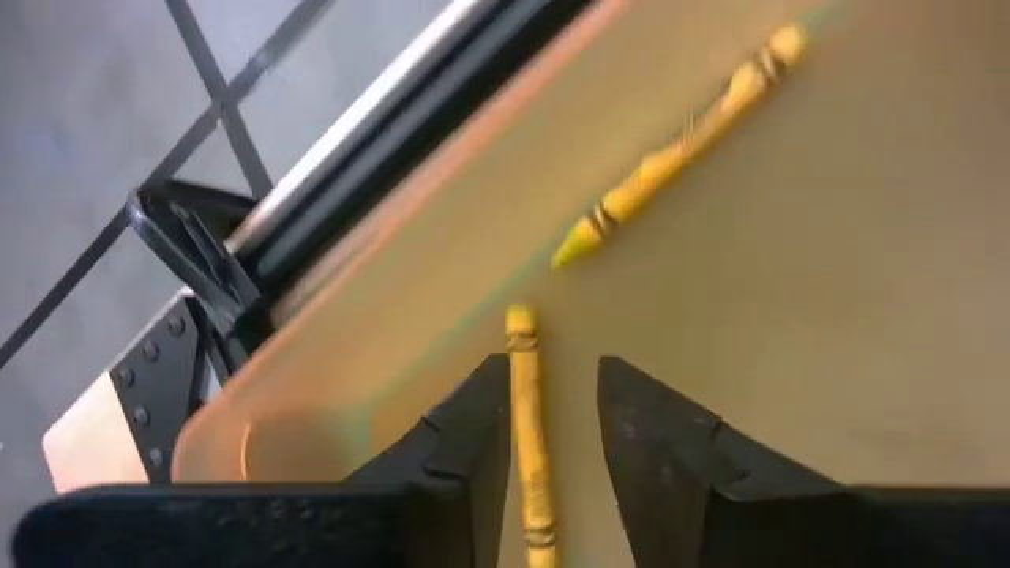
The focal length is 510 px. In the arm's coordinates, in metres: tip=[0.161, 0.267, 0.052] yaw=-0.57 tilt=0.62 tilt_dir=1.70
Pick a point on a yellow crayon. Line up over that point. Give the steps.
Yellow crayon: at (531, 442)
Going straight down, the gripper lands at: (613, 367)
Offset right in the picture ≈ -0.025 m
Offset up in the picture ≈ -0.023 m
Picture right, in the arm's axes = (cos(yaw), sin(yaw)) = (cos(-0.57), sin(-0.57)) = (0.842, -0.540)
Picture up, in the arm's axes = (-sin(yaw), cos(yaw)) = (0.540, 0.842)
Move = offset right * picture right + offset up * picture up = -0.025 * (0.842, -0.540) + (-0.023) * (0.540, 0.842) = (-0.033, -0.006) m
Goal = tip + move = (0.161, 0.267) + (-0.033, -0.006) = (0.128, 0.261) m
Length of the move = sqrt((-0.033)^2 + (-0.006)^2) = 0.034 m
Lined up to begin with (within 0.02 m)? 0.034 >= 0.02, so no
